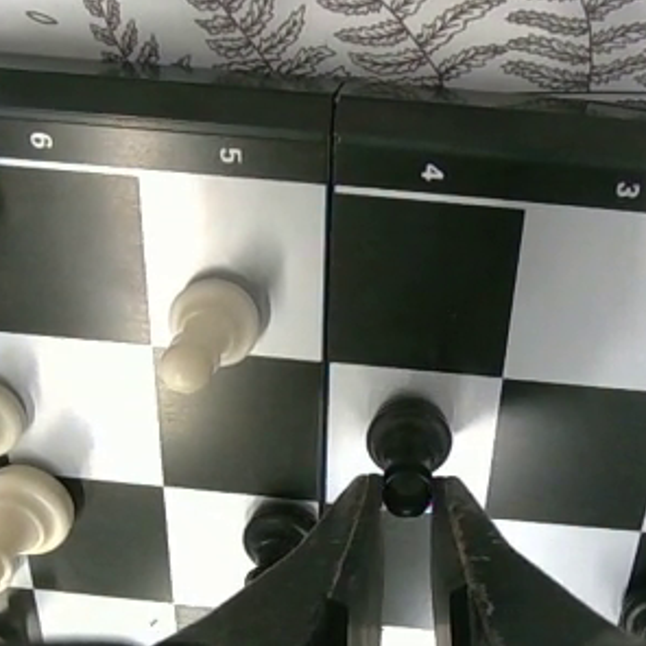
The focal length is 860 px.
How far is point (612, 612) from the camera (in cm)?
18.1
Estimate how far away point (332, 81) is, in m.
0.148
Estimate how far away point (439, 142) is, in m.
0.136
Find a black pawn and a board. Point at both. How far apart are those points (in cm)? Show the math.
Black pawn: at (409, 437), depth ≈ 15.5 cm
Board: at (601, 291), depth ≈ 14.6 cm
Gap across the image ≈ 4.2 cm
Depth gap = 15.5 − 14.6 = 0.9 cm
Straight-line distance = √(gap across the image² + depth gap²) = √(4.2² + 0.9²) = 4.3 cm
